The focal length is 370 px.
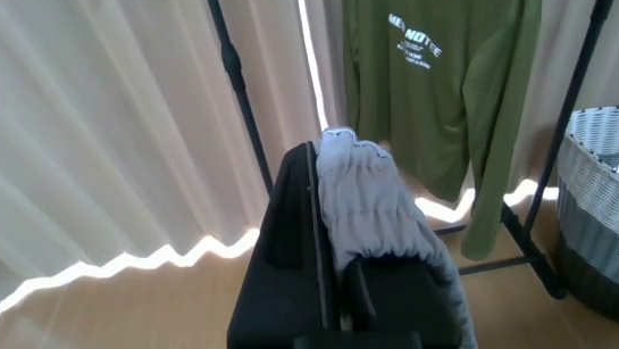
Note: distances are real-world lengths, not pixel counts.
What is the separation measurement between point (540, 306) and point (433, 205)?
1.474 feet

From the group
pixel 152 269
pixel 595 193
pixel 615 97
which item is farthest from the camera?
pixel 152 269

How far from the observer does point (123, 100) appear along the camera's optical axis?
987 millimetres

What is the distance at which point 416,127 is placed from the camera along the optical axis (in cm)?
86.9

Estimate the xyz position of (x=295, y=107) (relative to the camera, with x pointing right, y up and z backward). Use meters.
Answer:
(-0.040, 0.188, -1.046)

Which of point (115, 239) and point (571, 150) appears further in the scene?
point (115, 239)

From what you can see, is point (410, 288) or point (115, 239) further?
point (115, 239)

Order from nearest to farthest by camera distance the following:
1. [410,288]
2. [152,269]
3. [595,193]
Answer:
[410,288], [595,193], [152,269]

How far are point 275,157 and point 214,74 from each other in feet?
1.073

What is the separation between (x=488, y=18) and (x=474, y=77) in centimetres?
9.6

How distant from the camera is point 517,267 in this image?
1.199 meters

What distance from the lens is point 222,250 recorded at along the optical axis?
144.6 centimetres

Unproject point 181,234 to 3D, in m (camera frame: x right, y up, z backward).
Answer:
(-0.474, -0.221, -1.361)

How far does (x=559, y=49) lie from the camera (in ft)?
3.322

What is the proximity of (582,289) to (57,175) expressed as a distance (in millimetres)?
1534

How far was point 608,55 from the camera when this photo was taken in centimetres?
104.7

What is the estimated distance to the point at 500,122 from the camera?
0.661 meters

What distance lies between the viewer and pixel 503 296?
1.146 metres

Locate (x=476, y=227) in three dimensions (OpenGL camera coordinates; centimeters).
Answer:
(36.7, -11.8, -84.7)

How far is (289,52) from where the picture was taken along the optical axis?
925mm

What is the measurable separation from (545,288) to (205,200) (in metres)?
1.085

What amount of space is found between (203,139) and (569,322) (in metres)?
1.151
